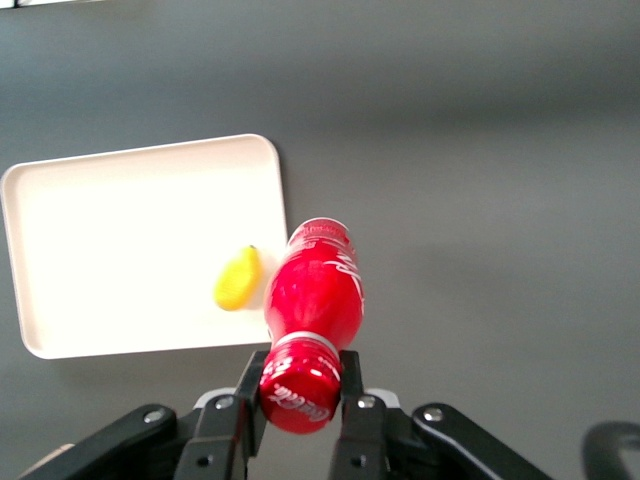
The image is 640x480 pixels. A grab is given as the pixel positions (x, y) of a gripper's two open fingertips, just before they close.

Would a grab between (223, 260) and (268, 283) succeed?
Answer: Yes

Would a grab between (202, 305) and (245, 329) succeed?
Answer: No

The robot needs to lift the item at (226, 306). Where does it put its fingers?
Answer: [[220, 264], [266, 290]]

